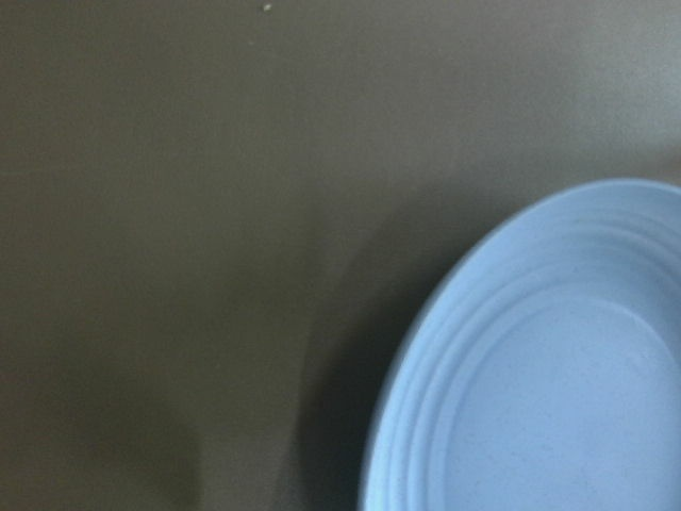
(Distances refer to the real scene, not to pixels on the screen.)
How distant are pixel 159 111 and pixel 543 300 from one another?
0.154m

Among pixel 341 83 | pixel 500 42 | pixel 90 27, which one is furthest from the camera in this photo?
pixel 500 42

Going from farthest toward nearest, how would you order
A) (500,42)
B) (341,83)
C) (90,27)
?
(500,42)
(341,83)
(90,27)

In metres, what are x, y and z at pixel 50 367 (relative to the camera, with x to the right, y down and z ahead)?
(-0.082, 0.031, 0.140)

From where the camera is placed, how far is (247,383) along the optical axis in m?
0.159

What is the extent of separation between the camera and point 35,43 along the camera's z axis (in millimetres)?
141

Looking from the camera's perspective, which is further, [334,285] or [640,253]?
[640,253]

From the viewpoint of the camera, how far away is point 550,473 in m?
0.194

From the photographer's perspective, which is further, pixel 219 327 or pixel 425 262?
pixel 425 262

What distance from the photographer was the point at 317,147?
170 millimetres

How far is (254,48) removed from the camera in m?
0.163

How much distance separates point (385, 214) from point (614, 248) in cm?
9.7

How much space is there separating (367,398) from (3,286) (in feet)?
0.383

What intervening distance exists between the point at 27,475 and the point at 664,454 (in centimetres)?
24.6

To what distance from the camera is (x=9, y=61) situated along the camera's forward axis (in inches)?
5.45

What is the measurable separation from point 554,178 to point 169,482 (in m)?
0.182

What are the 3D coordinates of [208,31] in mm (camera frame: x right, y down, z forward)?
(-42, -72, 158)

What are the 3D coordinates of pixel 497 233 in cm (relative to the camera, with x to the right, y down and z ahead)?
(5.2, -0.8, 16.4)

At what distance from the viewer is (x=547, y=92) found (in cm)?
20.6

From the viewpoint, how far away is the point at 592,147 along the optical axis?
8.39 inches

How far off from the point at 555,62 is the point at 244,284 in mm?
159

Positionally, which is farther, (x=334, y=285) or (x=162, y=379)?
(x=334, y=285)

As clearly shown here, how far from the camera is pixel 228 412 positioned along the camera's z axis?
6.17 inches
